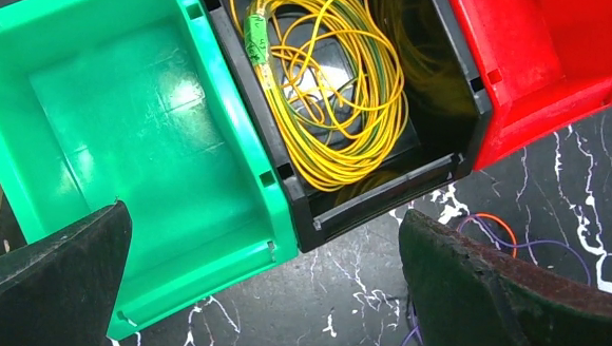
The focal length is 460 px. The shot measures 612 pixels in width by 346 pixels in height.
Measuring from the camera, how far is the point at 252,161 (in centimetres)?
22.3

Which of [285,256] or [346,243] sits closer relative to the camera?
[285,256]

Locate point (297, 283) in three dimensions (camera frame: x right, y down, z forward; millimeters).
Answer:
(-7, 75, 312)

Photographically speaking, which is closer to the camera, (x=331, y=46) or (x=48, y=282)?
(x=48, y=282)

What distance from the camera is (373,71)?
303 mm

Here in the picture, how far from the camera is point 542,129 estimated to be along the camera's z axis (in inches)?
11.85

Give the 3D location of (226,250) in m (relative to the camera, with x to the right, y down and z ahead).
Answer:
(-0.047, 0.046, 0.267)

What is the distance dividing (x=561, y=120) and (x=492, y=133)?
0.074 meters

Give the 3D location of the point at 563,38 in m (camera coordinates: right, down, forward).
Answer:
(0.176, -0.092, 0.323)

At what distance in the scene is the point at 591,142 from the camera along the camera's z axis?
352 millimetres

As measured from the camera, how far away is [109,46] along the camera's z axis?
27.5cm

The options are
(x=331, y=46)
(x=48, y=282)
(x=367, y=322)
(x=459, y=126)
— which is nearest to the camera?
(x=48, y=282)

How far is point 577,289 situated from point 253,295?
24.3 cm

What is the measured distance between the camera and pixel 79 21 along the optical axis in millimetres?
224

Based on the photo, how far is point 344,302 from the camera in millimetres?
320

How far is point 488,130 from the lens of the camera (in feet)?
0.853

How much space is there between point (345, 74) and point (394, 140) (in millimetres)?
55

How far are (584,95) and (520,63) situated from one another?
0.051 m

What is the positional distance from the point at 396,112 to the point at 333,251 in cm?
10.2

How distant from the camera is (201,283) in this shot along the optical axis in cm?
25.6

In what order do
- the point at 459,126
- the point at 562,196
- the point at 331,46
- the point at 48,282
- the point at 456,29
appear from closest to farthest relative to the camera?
the point at 48,282
the point at 456,29
the point at 459,126
the point at 331,46
the point at 562,196

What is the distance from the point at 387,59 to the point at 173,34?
14.0 centimetres

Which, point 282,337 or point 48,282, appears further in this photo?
point 282,337
